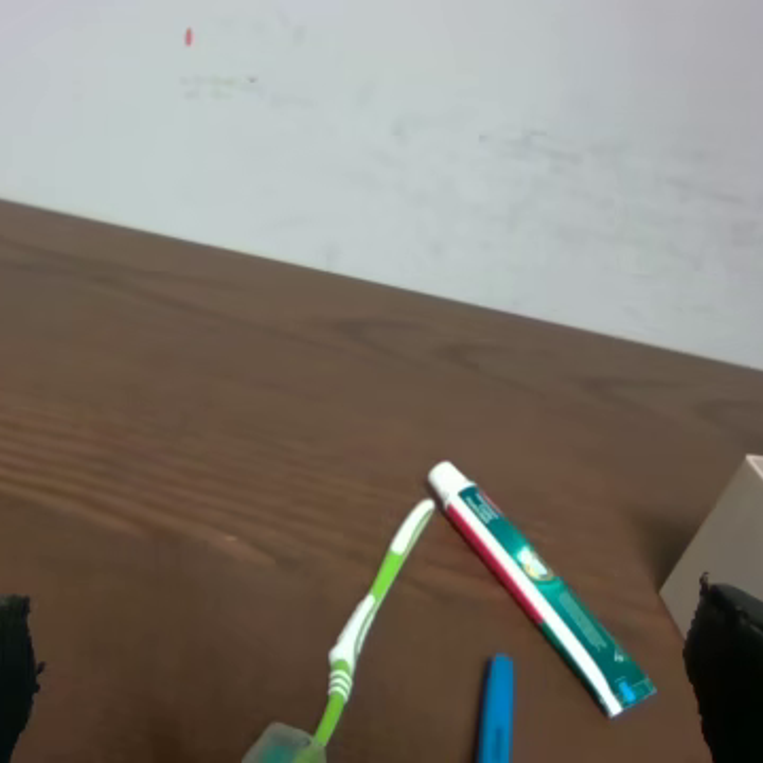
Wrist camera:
I need to line up with the toothpaste tube at (609, 670). How far sideways?
[A] 11.2 cm to the left
[B] 11.2 cm to the right
B
The toothbrush at (346, 649): still ahead of the fingertips after they advance 20 cm in the direction they face?
[A] No
[B] Yes
A
Quick one: depth of the toothpaste tube at (609, 670)?
[A] 56.1 cm
[B] 29.2 cm
B
